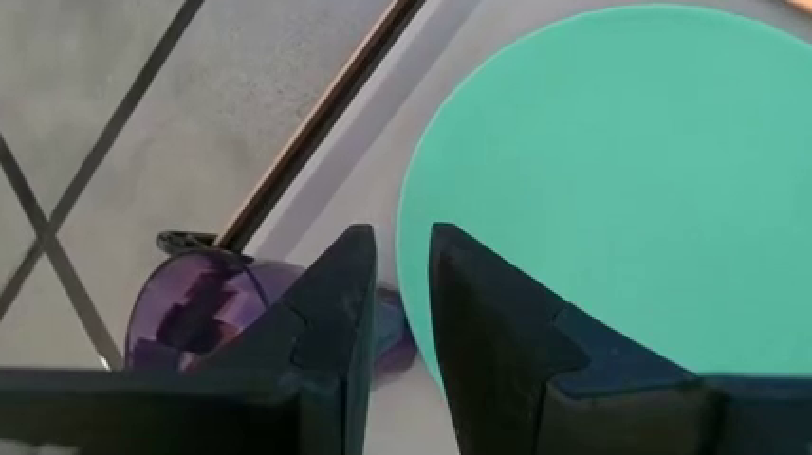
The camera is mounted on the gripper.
[INFO] sideways alignment to the cup @ <202, 313>: left 3.0 inches
[INFO] approach-axis distance from fingertips to the cup @ <202, 313>: 5.8 inches
[INFO] Up or down in image to aim the jaws at the cup @ <202, 313>: down
